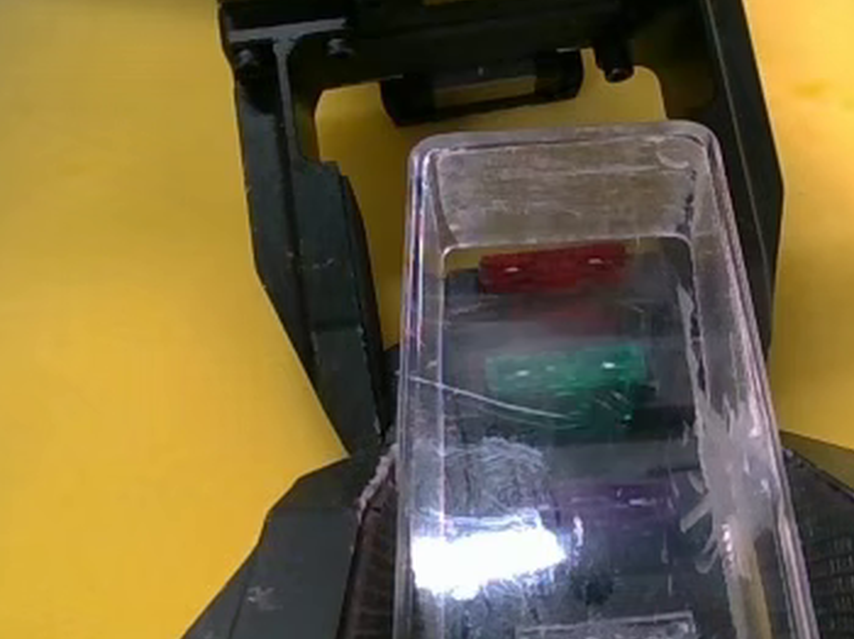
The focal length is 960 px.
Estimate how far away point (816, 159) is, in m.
0.16
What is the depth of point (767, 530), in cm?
8.9
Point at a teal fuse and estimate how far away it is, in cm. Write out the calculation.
Pixel: (591, 389)
Edges: (495, 397), (648, 384)
Span in pixels = √((648 − 495)² + (397 − 384)²) = 154 px
True span ≈ 1.6 cm
Depth = focal length × true span ÷ span in pixels = 960 × 1.6 ÷ 154 = 10.0 cm
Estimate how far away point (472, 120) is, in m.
0.17
